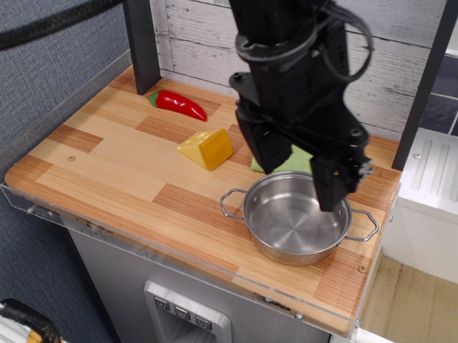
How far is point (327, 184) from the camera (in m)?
0.237
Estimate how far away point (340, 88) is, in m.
0.239
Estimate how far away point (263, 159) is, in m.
0.292
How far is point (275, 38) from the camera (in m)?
0.195
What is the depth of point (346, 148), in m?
0.225
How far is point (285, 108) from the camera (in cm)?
22.6
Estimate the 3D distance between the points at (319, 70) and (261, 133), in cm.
6.8
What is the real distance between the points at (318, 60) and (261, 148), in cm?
8.2
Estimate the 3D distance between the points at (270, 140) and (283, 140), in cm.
1.4
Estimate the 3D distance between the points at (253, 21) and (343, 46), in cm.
5.6
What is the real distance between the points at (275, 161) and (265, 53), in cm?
11.3
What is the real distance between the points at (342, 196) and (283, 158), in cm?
5.6
